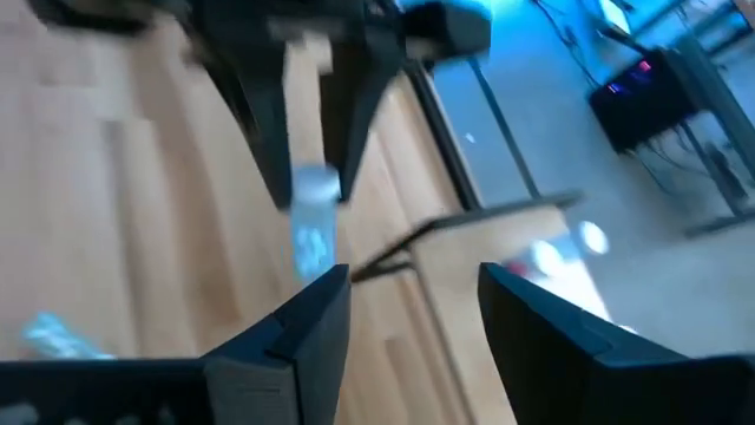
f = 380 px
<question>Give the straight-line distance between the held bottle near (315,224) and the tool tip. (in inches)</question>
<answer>3.0</answer>
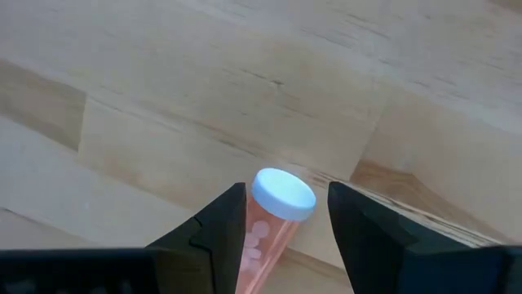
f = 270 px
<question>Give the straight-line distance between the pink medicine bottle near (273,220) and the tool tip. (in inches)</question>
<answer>0.7</answer>
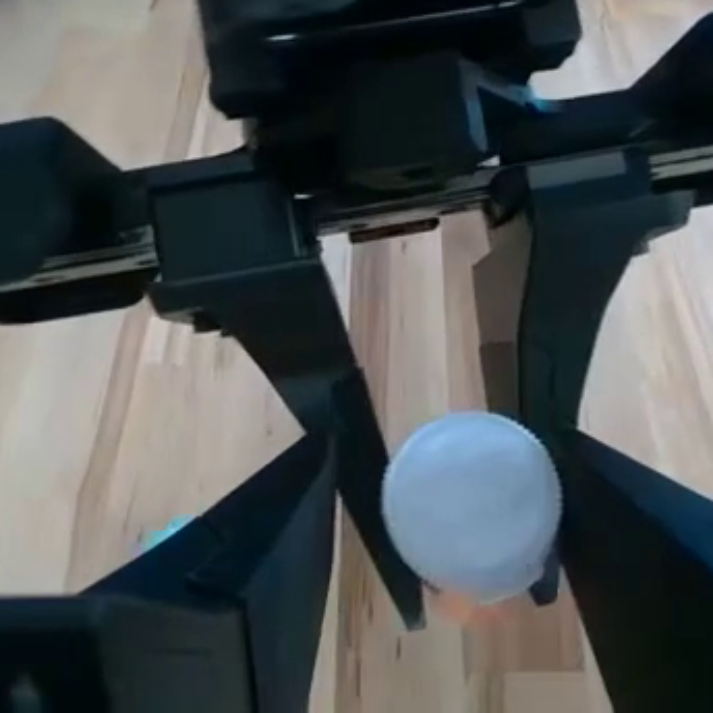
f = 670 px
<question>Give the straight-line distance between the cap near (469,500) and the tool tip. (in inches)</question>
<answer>0.4</answer>
